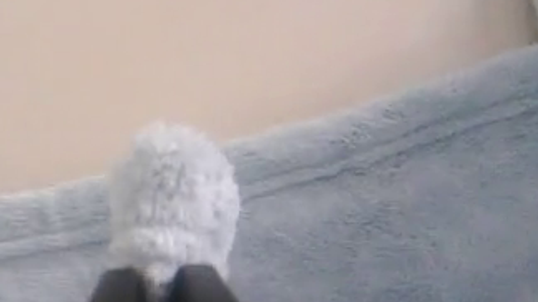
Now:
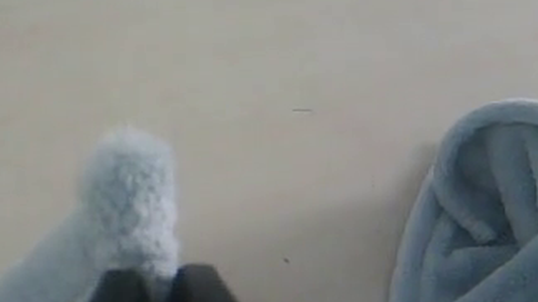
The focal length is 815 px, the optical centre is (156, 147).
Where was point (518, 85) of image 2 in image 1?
out of view
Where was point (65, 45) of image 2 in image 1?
out of view
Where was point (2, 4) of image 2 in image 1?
out of view
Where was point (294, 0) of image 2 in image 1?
out of view
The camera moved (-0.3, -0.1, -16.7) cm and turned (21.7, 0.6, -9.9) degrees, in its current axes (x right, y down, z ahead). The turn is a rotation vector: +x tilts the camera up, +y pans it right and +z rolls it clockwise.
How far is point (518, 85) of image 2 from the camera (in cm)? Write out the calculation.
Same point in image 1: out of view, so can't triangulate
Depth ≈ 68.7 cm
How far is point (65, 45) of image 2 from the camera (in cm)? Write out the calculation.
Same point in image 1: out of view, so can't triangulate
Depth ≈ 63.7 cm
